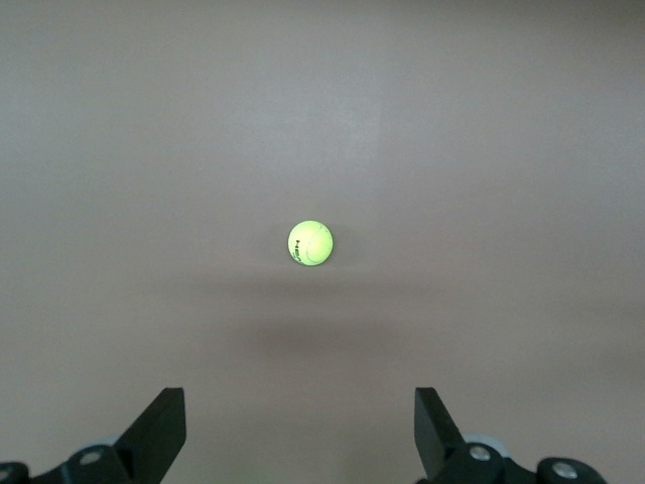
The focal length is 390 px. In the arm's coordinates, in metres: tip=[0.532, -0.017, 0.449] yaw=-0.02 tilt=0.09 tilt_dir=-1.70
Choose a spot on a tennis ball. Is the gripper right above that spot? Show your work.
Tennis ball: pixel (309, 237)
Spot straight below the gripper: (321, 240)
Offset right in the picture ≈ -0.016 m
Offset up in the picture ≈ 0.006 m
Picture right, in the arm's axes = (cos(yaw), sin(yaw)) = (cos(-0.02), sin(-0.02)) = (1.000, -0.020)
Picture up, in the arm's axes = (-sin(yaw), cos(yaw)) = (0.020, 1.000)
Move = offset right * picture right + offset up * picture up = -0.016 * (1.000, -0.020) + 0.006 * (0.020, 1.000) = (-0.016, 0.006) m
New position = tip + move = (0.532, -0.017) + (-0.016, 0.006) = (0.516, -0.011) m
Distance to move = sqrt((-0.016)^2 + 0.006^2) = 0.017 m
Lined up (within 0.02 m)? 0.017 < 0.02, so yes
